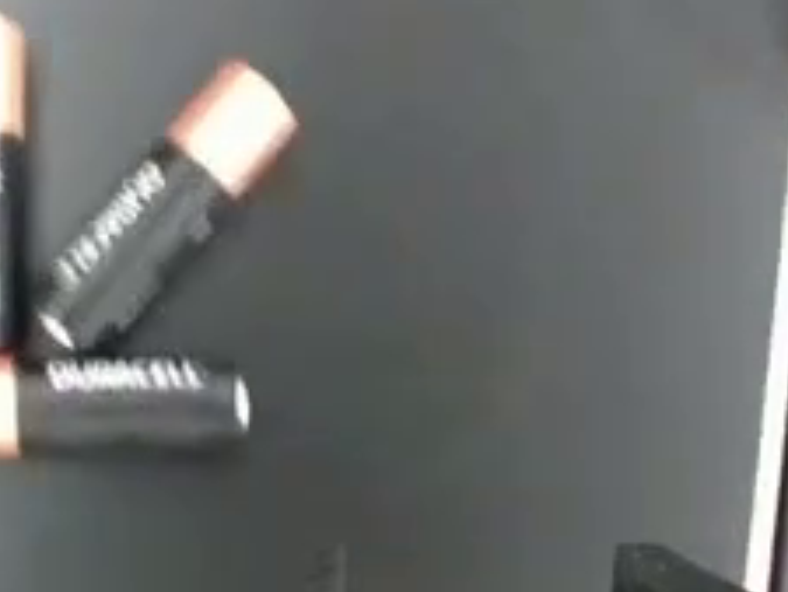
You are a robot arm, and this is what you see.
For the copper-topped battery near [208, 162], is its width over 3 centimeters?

no

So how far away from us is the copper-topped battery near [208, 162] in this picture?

17.8 centimeters

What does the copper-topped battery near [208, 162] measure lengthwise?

5.3 centimeters

